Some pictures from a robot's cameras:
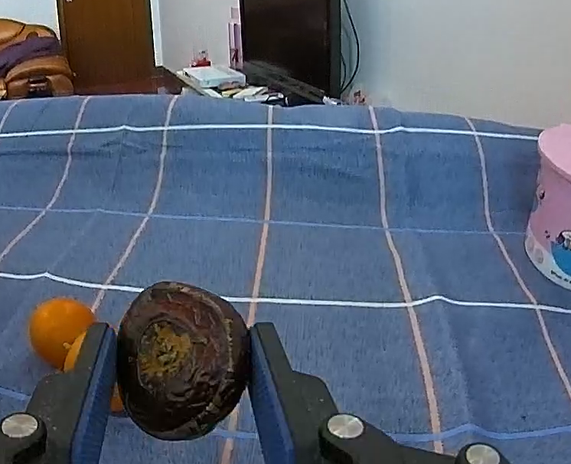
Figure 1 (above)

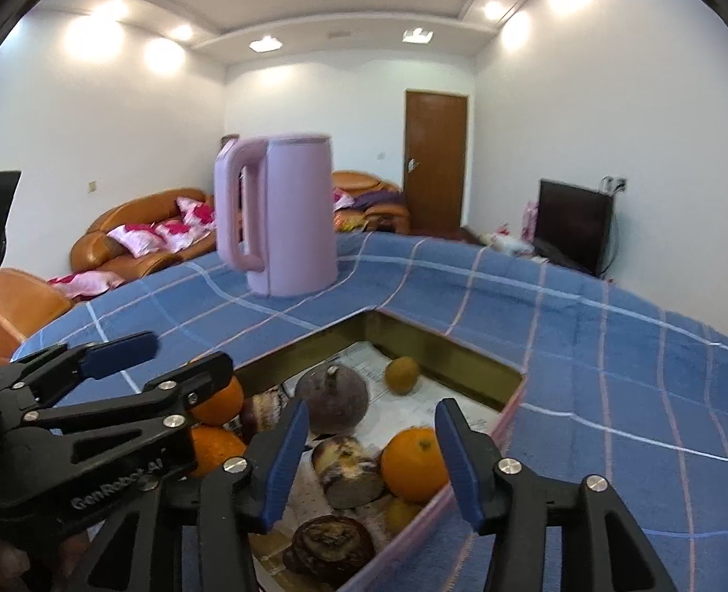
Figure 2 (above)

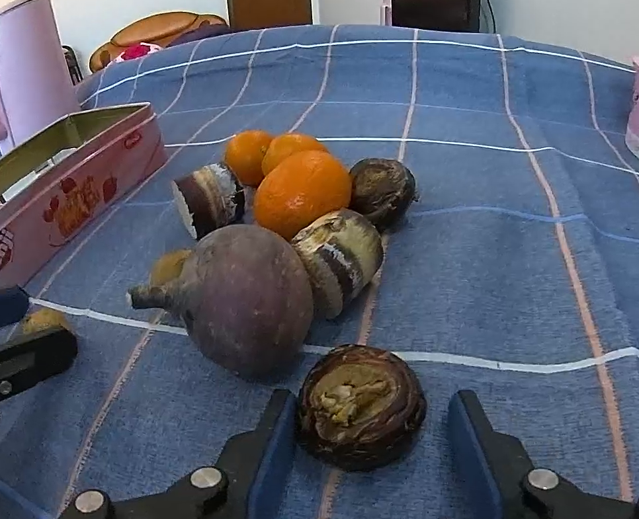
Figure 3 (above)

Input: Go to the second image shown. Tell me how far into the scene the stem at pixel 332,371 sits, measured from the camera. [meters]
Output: 0.17
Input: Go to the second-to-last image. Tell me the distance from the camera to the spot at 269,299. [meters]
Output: 0.40
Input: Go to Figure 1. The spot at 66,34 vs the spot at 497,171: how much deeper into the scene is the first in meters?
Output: 3.32
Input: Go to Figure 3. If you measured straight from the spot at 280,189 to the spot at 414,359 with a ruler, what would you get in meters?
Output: 0.09
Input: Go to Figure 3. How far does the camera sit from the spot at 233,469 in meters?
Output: 0.08
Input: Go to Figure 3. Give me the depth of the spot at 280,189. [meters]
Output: 0.18
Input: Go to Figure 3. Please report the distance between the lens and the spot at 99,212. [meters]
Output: 0.25
